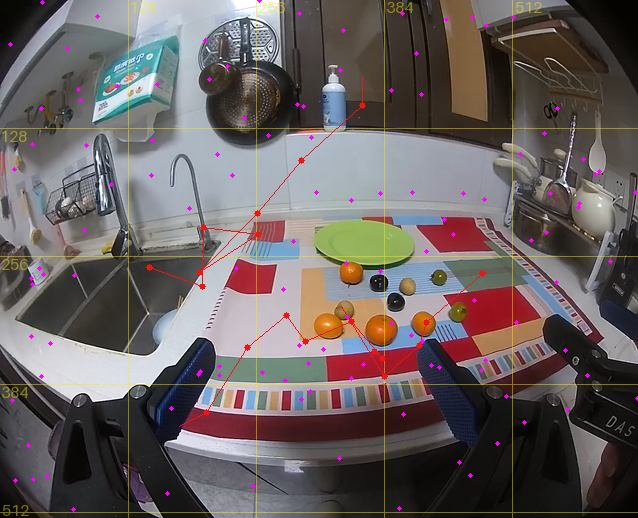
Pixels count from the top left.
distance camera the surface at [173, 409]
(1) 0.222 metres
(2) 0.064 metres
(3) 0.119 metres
(2) 0.064 metres
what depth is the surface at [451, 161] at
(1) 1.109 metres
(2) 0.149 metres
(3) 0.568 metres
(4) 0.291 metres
(3) 0.568 metres
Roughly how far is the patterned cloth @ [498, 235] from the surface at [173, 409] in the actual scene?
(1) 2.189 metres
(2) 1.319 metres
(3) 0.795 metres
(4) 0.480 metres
(3) 0.795 metres
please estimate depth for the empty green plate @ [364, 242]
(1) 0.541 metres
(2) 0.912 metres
(1) 0.541 metres
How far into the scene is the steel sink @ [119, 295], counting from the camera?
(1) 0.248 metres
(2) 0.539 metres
(2) 0.539 metres
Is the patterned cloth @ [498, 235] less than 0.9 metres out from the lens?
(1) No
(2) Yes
(2) Yes
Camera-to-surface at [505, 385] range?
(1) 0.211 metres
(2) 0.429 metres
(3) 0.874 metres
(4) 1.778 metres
(1) 0.211 metres
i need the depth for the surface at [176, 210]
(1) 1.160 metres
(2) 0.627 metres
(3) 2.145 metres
(2) 0.627 metres
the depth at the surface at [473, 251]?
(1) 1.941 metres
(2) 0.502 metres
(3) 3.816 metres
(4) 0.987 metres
(2) 0.502 metres
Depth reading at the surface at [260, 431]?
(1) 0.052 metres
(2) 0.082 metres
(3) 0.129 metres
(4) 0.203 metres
(4) 0.203 metres
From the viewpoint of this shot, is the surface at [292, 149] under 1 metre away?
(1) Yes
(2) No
(1) Yes
